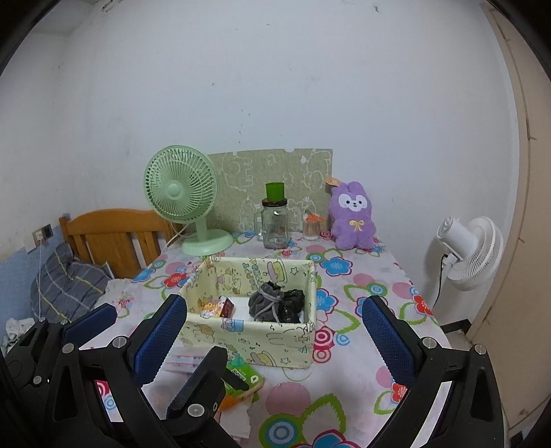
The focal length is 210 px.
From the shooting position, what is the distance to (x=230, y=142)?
64.8cm

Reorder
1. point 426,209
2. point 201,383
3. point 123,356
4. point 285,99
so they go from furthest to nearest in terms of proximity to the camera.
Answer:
1. point 426,209
2. point 285,99
3. point 201,383
4. point 123,356

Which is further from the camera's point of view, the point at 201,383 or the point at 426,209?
the point at 426,209

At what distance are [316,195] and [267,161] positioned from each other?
19.8cm

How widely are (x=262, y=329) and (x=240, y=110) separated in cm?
64.6

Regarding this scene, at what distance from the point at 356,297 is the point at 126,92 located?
1.072 meters

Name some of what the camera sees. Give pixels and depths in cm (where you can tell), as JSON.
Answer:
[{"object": "soft grey pouch", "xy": [267, 300], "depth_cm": 31.0}, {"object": "glossy glass jar", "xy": [276, 224]}]

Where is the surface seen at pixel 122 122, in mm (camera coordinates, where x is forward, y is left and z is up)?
(621, 631, 475)

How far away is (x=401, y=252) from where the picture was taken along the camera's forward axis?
0.738 m

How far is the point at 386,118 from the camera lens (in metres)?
0.562

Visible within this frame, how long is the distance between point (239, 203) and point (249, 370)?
1.897ft

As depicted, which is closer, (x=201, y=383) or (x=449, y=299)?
(x=201, y=383)

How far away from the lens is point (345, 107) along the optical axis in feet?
1.862

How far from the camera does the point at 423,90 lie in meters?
0.488

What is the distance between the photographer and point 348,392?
214 mm

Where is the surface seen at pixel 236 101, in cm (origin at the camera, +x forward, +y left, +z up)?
(58.9, 12.3, 44.4)

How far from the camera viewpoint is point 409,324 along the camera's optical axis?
0.304 meters

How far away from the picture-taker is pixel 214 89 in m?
0.572
